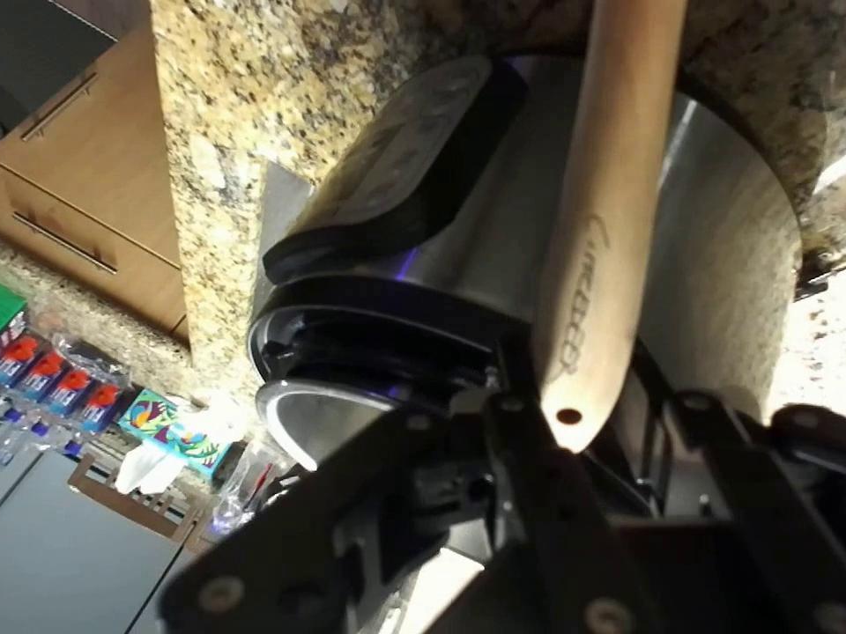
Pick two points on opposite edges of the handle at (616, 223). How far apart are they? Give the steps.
Actual size ~ 2.2 cm
Edge pixels: (557, 214), (653, 230)
Size in pixels = sqrt((653 - 557)**2 + (230 - 214)**2) = 97 px
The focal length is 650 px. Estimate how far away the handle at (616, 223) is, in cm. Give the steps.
Depth = focal length * actual size / size in pixels = 650 * 2.2 / 97 = 14.7 cm
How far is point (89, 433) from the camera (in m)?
1.461
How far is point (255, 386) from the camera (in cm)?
106.4
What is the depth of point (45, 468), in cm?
462.8
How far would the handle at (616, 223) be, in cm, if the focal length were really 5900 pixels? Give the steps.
Depth = focal length * actual size / size in pixels = 5900 * 2.2 / 97 = 133.8 cm
